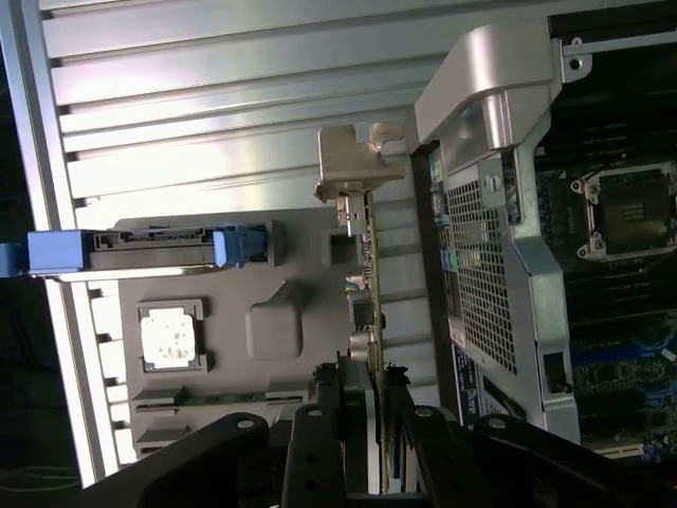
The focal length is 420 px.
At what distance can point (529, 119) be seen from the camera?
0.196 metres

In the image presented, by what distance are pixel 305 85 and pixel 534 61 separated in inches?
8.34

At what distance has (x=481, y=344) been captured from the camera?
27.8 cm

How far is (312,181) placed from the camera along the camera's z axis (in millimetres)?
361

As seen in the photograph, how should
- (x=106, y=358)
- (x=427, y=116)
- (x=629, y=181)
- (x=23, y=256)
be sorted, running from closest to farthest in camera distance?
(x=23, y=256)
(x=427, y=116)
(x=629, y=181)
(x=106, y=358)

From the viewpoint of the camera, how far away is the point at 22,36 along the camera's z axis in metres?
0.355

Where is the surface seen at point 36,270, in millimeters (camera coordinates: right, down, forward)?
(-148, 5, 202)

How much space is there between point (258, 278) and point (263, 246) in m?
0.055

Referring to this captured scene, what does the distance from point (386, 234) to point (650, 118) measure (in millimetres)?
237

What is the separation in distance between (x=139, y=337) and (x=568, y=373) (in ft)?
1.058

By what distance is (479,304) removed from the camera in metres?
0.272

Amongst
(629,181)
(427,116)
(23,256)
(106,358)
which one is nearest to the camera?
(23,256)

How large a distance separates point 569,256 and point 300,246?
226 mm

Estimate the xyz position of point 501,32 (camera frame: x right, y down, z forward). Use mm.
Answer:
(76, -105, 190)

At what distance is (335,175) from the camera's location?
5.42 inches

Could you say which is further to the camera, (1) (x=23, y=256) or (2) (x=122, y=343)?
(2) (x=122, y=343)

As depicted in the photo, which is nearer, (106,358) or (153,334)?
(153,334)

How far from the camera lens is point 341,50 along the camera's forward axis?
0.354 metres

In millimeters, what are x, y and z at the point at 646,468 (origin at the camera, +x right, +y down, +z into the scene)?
(264, 178, 351)

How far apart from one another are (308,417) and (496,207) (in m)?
0.162

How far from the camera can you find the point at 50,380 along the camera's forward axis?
118.2 centimetres

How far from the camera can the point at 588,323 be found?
0.349 metres
